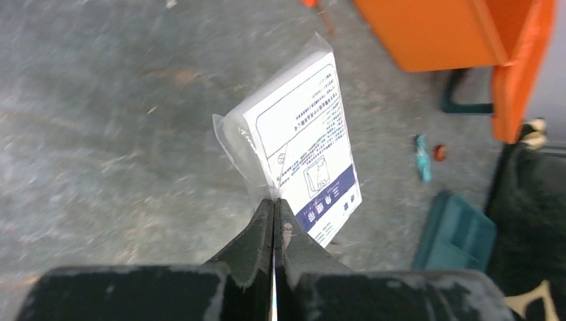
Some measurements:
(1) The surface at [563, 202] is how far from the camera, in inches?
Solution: Roughly 22.5 inches from the viewpoint.
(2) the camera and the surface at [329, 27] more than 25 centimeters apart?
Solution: yes
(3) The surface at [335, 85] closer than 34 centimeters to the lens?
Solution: yes
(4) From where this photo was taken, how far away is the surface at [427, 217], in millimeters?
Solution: 519 millimeters, roughly.
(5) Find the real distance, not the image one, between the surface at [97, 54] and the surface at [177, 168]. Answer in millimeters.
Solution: About 102 millimeters apart.
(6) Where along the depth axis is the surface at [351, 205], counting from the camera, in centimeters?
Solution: I'd estimate 18.9 centimeters.
